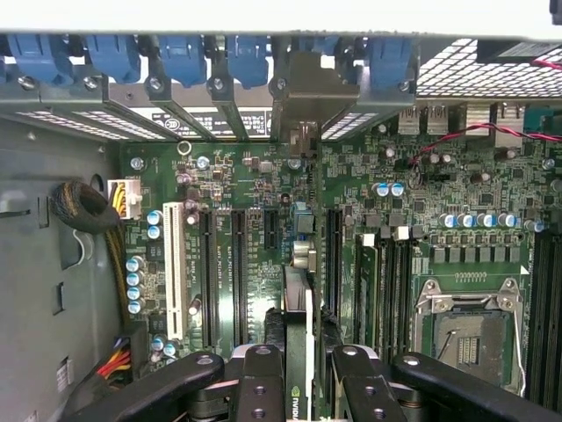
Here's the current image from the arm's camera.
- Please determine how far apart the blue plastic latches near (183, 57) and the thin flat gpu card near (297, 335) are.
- ~10.4 cm
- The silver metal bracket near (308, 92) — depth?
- The depth is 11.3 cm.
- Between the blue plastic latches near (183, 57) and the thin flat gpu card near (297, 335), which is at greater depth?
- That's the thin flat gpu card.
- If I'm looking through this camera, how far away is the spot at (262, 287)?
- The spot at (262, 287) sits about 22.9 cm away.
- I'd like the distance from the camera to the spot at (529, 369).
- It's roughly 24.1 cm from the lens.
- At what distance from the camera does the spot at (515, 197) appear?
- That's 23.1 cm.
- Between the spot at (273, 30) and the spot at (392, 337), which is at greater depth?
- Farther: the spot at (392, 337)
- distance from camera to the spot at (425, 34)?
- Somewhere near 7.4 cm.
